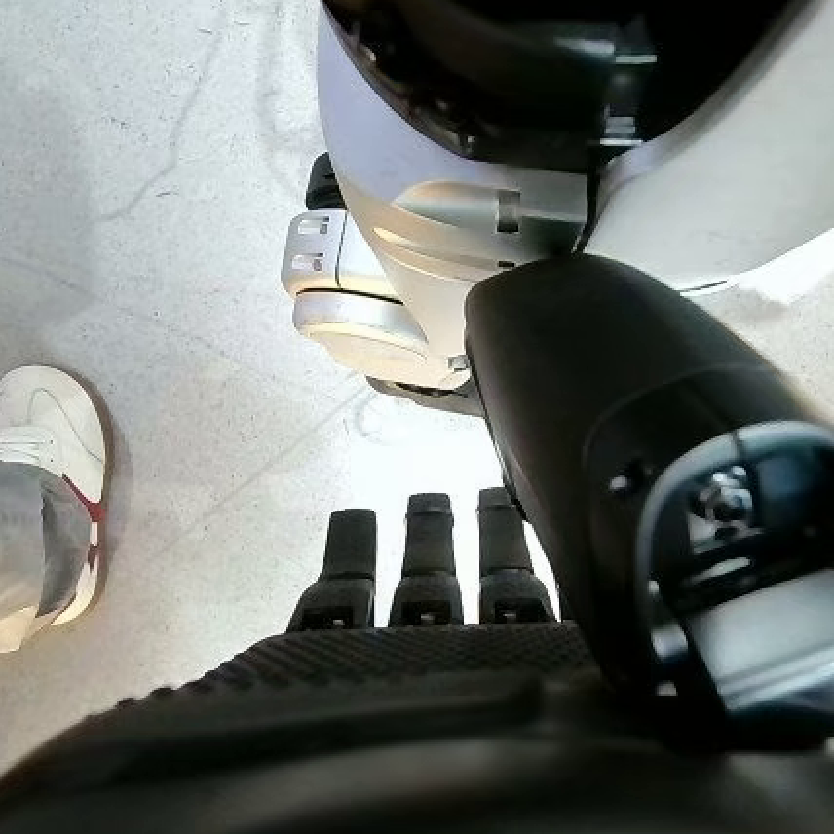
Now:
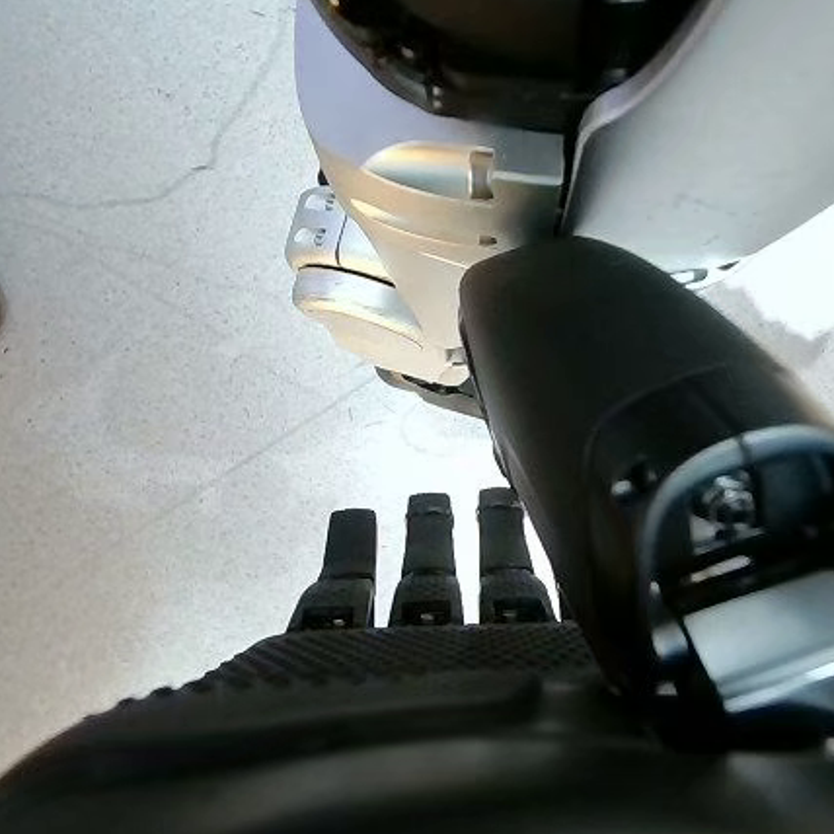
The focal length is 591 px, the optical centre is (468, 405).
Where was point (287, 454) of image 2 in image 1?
[286, 473]
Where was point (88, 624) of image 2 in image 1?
[105, 665]
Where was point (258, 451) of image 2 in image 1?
[256, 472]
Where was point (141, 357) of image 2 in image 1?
[127, 392]
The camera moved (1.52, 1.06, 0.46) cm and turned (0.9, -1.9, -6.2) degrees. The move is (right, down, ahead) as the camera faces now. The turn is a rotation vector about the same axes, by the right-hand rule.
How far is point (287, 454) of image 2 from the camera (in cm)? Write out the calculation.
Same point in image 1: (286, 473)
Lens distortion: small
With the camera's turn undone = (286, 473) rotated by (-0.9, 1.9, 6.2) degrees = (300, 463)
Disparity in x = 300 - 287 = 13 px
Pixels from centre = 300 - 468 = -168 px
Depth = (focal length × move right - pixels from centre × move ahead) / disparity = (591 × 1.52 - (-168) × 0.46) / 13 = (898.32 - (-77.28)) / 13 = 975.6 / 13 = 75.0 cm
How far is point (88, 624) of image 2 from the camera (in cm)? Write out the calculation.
Same point in image 1: (105, 665)
Lens distortion: small
With the camera's turn undone = (105, 665) rotated by (-0.9, 1.9, 6.2) degrees = (103, 631)
Disparity in x = 103 - 88 = 15 px
Pixels from centre = 103 - 468 = -365 px
Depth = (focal length × move right - pixels from centre × move ahead) / disparity = (591 × 1.52 - (-365) × 0.46) / 15 = (898.32 - (-167.9)) / 15 = 1066.22 / 15 = 71.1 cm
